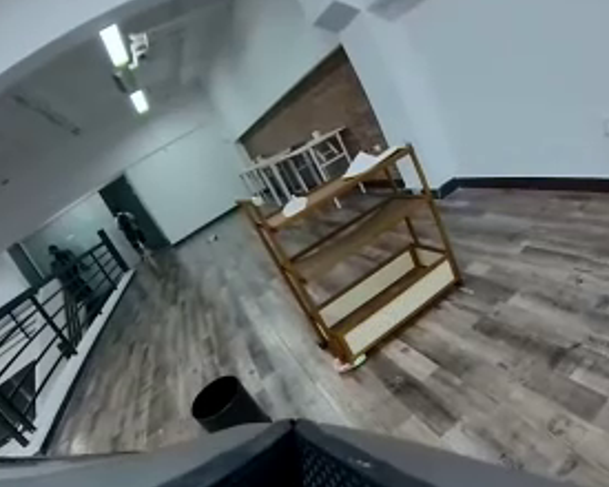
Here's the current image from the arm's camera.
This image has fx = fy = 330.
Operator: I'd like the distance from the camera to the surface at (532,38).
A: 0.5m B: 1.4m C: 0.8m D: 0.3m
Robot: B: 1.4m
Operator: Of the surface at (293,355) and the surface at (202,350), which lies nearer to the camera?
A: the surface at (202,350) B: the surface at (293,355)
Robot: B: the surface at (293,355)
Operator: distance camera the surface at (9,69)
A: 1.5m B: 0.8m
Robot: A: 1.5m
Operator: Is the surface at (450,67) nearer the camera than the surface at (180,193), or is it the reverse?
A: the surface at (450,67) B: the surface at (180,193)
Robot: A: the surface at (450,67)
